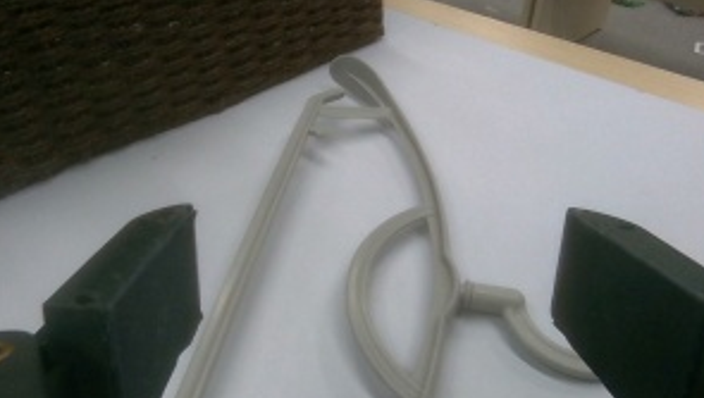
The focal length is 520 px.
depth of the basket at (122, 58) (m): 0.322
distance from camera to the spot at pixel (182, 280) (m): 0.091
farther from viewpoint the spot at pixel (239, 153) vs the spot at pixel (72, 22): spot at pixel (239, 153)
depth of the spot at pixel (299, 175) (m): 0.327
